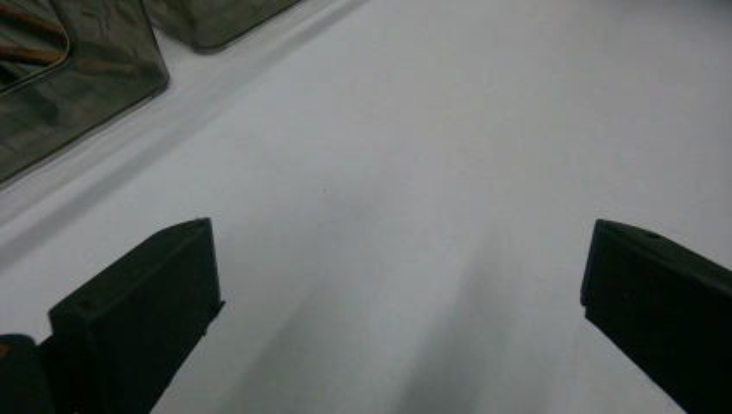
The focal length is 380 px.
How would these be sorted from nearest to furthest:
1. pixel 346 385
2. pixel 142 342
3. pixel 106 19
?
pixel 142 342
pixel 346 385
pixel 106 19

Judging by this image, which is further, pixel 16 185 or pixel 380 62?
pixel 380 62

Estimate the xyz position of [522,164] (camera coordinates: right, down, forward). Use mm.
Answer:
(74, -20, 177)

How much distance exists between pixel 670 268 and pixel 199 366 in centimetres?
12.0

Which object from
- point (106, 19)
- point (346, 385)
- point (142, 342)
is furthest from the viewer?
point (106, 19)

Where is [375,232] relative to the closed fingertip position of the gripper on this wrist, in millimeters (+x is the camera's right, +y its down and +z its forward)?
(-6, 2, 34)

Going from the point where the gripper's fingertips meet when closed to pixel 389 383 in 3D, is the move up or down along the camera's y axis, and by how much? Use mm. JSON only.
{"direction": "down", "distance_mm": 47}

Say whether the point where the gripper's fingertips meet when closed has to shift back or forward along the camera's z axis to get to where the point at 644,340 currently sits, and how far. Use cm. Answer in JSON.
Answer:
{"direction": "back", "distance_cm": 4.4}

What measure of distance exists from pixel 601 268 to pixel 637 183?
13.0cm

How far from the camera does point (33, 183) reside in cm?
14.4

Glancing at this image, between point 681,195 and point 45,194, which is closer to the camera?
point 45,194

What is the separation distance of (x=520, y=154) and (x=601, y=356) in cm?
9.3

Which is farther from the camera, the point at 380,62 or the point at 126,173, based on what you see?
the point at 380,62

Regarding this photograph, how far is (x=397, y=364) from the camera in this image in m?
0.119

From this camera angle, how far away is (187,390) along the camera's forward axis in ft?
0.358

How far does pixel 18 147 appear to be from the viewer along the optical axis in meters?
0.138

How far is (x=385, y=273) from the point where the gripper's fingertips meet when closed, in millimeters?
29

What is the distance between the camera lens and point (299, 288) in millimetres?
130

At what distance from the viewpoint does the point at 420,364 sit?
0.394 feet

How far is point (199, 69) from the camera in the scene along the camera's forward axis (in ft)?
0.631

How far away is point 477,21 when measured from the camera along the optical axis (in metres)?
0.252

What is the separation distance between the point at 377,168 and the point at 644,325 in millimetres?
114

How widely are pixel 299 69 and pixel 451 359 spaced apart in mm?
159

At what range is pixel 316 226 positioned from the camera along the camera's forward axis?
0.146 meters

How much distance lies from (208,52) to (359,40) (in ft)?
0.281

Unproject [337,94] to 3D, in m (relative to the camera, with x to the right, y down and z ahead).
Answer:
(-0.015, -0.058, 0.192)

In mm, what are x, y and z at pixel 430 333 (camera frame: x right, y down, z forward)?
(22, 43, 126)
